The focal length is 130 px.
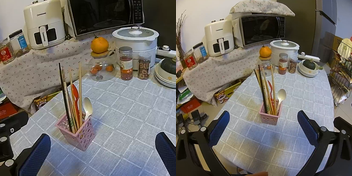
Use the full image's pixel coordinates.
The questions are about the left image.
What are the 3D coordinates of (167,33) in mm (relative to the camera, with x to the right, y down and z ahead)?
(544, -404, 748)

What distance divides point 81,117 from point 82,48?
53.8 centimetres

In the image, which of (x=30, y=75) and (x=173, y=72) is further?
(x=30, y=75)

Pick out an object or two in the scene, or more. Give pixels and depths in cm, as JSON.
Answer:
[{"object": "white spoon", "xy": [88, 106], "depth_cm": 33.7}, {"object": "red plastic utensil", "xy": [74, 90], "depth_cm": 35.5}, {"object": "pink perforated holder", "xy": [79, 132], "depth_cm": 31.2}]

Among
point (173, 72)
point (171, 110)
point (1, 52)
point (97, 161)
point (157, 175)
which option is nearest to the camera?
point (157, 175)

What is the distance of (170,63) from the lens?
17.86 inches

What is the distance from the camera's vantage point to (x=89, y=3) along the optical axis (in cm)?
59.8

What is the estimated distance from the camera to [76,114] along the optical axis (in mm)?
360

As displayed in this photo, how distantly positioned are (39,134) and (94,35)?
62.1cm

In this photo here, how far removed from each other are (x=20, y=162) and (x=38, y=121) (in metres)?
0.46

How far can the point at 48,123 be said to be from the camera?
480 millimetres

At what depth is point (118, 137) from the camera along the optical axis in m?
0.38

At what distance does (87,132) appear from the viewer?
0.35 meters

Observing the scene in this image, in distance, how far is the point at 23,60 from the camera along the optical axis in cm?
72.1

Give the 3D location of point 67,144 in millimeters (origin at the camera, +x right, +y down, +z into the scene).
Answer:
(-70, 181, 393)

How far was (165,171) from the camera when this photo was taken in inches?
9.82

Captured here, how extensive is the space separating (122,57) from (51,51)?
1.418 ft

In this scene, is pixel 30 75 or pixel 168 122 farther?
pixel 30 75
